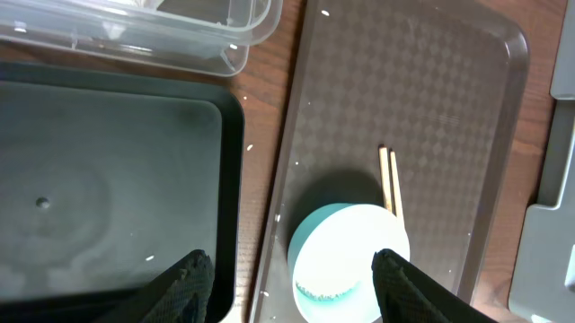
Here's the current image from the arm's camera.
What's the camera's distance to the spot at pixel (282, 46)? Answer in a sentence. The spot at pixel (282, 46) has a depth from the camera of 25.8cm.
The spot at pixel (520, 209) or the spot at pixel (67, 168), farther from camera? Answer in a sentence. Of the spot at pixel (520, 209) and the spot at pixel (67, 168), the one farther from the camera is the spot at pixel (520, 209).
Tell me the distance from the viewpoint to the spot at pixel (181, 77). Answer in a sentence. Seen from the camera, the spot at pixel (181, 77) lies at a depth of 22.9cm.
